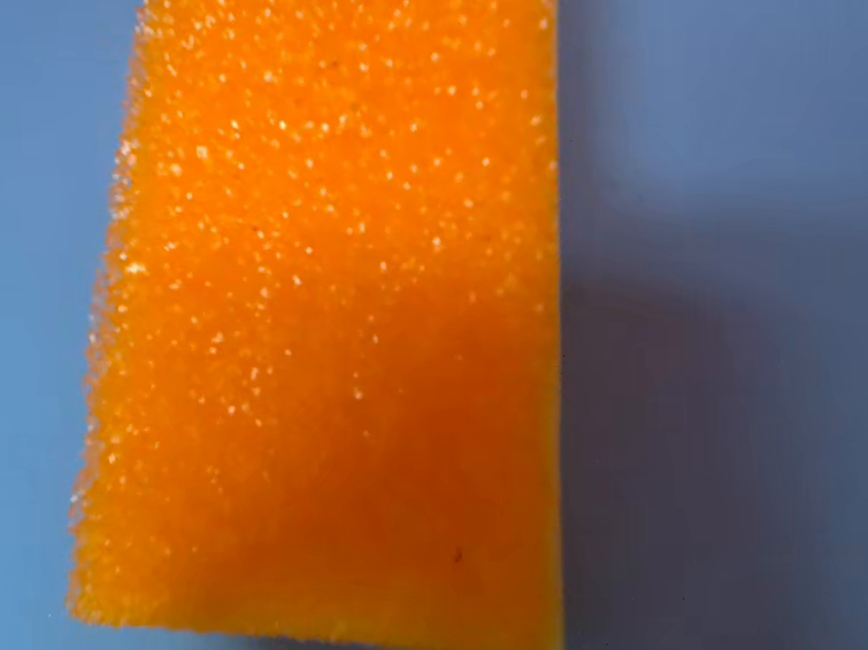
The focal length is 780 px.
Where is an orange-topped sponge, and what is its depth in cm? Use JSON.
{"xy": [316, 486], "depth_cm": 10.7}
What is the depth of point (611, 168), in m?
0.127
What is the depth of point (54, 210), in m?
0.152
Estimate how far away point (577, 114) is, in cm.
13.1
